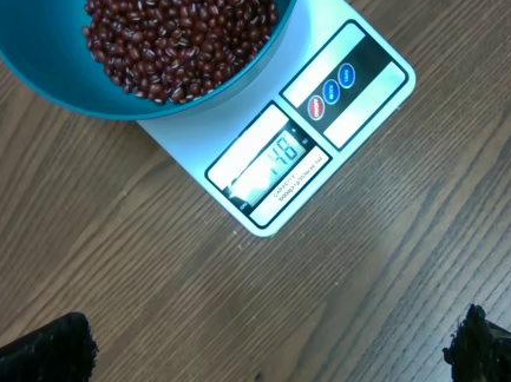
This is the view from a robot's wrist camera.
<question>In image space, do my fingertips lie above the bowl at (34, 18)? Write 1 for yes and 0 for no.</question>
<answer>0</answer>
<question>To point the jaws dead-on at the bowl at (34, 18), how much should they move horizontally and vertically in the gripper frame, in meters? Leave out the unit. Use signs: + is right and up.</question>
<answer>(-0.140, 0.071)</answer>
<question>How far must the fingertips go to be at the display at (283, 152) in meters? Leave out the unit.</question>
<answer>0.172</answer>
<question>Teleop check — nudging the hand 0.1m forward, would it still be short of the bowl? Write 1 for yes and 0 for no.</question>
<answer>1</answer>
